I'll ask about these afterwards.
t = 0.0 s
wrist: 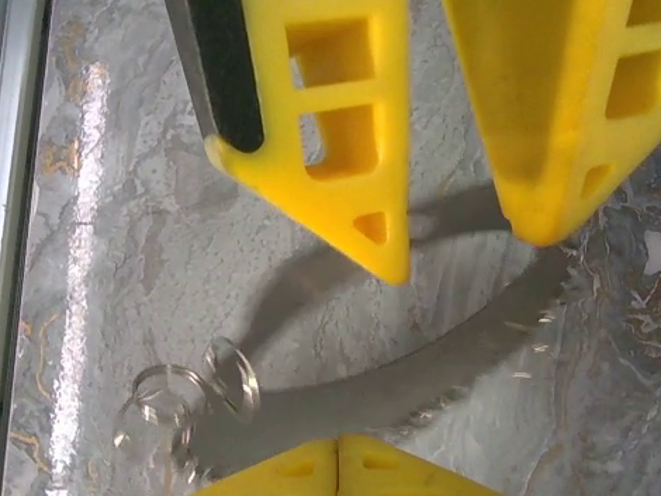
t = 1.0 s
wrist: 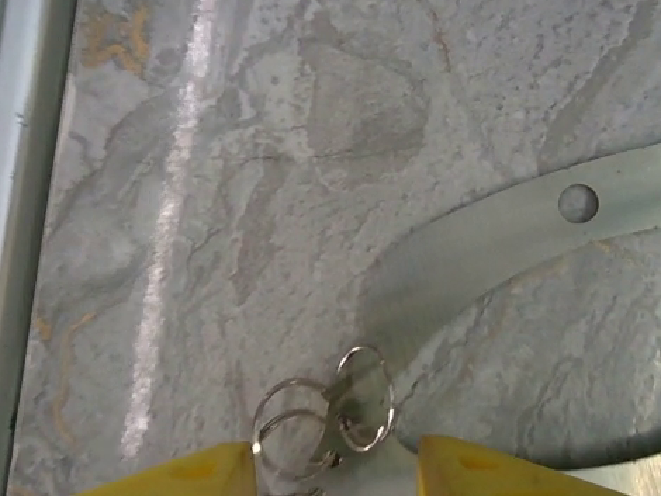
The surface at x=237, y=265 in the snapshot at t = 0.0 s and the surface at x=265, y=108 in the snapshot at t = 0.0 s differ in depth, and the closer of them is the surface at x=265, y=108 in the snapshot at t = 0.0 s.
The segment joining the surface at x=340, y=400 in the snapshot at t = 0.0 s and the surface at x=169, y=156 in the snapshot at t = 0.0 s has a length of 13.2 centimetres.
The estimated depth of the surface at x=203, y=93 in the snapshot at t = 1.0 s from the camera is 13.2 centimetres.
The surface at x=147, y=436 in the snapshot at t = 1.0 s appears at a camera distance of 13.8 centimetres.
